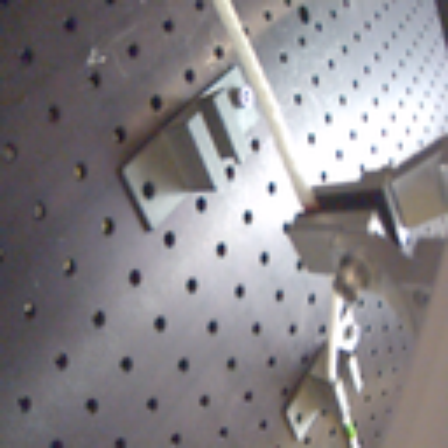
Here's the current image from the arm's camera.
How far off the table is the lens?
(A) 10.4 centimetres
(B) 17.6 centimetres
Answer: B
